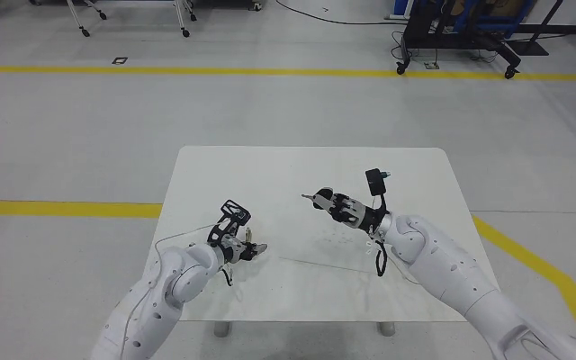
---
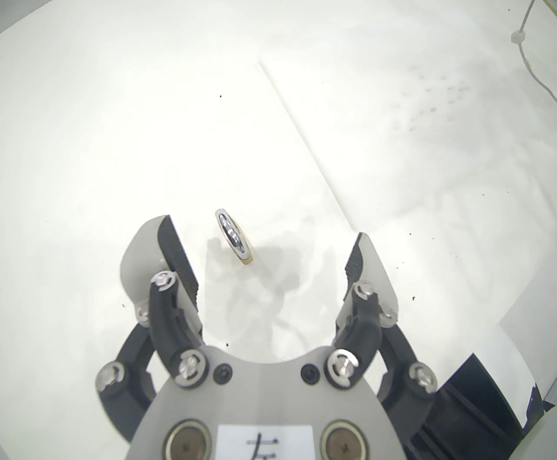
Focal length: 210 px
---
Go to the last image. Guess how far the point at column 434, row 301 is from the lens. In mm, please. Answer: 196 millimetres.
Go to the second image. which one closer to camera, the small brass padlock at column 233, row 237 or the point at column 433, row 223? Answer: The small brass padlock at column 233, row 237.
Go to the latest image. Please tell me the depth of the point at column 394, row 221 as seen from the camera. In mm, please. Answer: 199 millimetres.
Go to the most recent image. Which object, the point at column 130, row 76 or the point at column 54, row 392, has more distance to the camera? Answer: The point at column 130, row 76.
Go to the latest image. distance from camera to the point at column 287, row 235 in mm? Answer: 190 millimetres.
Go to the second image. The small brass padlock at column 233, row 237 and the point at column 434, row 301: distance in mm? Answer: 202 millimetres.
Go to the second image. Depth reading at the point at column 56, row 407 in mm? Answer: 157 millimetres.
